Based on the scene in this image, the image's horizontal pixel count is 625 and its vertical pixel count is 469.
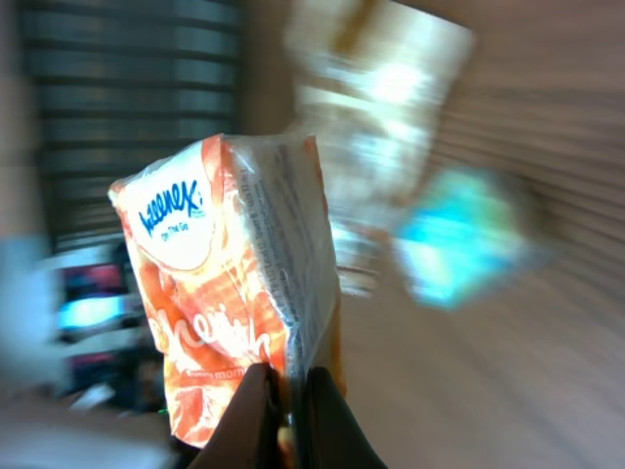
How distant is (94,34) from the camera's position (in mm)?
453

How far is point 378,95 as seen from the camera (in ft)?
0.862

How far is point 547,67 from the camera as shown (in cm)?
19.5

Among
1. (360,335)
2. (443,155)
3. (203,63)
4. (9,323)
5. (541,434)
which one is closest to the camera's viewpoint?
(541,434)

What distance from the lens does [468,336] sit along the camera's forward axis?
24.9cm

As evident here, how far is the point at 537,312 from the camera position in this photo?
0.209m

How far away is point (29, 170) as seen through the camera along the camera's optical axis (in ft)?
1.566

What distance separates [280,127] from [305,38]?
0.097m

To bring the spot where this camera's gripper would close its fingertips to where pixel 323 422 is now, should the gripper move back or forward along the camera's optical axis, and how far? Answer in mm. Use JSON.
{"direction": "back", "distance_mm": 27}

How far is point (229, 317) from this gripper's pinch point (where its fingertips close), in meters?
0.022

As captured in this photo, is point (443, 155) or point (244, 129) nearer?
point (443, 155)

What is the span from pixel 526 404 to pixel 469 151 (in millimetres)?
137

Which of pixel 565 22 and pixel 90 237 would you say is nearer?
pixel 565 22

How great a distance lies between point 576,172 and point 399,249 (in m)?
0.131

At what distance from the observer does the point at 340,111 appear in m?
0.295

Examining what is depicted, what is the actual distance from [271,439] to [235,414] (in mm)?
13

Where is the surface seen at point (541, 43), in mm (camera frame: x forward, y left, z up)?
(196, -106, 88)

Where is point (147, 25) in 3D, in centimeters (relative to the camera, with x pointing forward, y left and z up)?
(47.7, 19.0, 24.1)

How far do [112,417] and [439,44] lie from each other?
478 mm

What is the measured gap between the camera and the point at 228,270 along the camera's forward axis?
0.298ft

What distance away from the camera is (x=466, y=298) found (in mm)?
248

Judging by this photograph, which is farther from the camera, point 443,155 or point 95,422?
point 95,422

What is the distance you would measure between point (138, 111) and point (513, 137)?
0.448 meters

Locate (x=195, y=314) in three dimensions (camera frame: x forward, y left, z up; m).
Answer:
(0.104, 0.029, -0.020)

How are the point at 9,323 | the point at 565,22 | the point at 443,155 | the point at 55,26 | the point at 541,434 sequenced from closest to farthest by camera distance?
1. the point at 565,22
2. the point at 541,434
3. the point at 443,155
4. the point at 55,26
5. the point at 9,323

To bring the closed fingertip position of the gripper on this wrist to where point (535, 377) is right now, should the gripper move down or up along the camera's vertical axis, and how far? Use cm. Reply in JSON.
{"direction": "down", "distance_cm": 3.7}

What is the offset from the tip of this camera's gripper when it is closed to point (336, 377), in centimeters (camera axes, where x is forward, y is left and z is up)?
(0.9, -0.9, -0.1)
